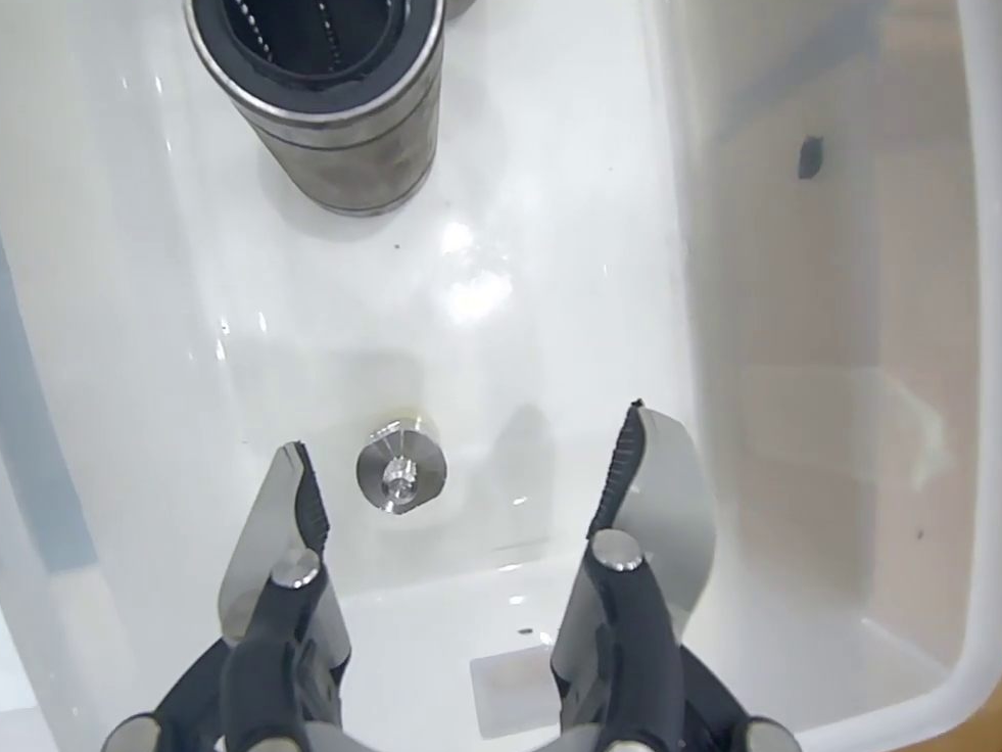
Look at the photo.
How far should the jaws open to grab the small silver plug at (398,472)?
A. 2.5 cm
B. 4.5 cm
A
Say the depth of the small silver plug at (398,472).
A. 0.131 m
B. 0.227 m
A
